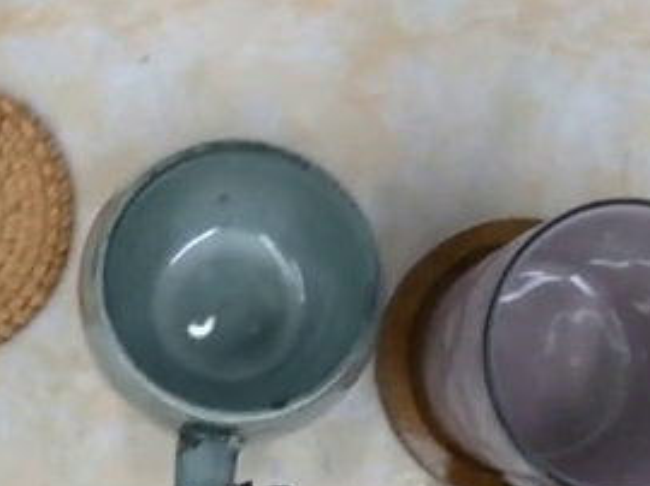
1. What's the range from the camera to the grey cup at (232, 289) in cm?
34.5 cm
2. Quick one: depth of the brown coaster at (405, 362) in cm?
35.0 cm
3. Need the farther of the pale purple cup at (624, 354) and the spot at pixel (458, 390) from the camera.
the pale purple cup at (624, 354)
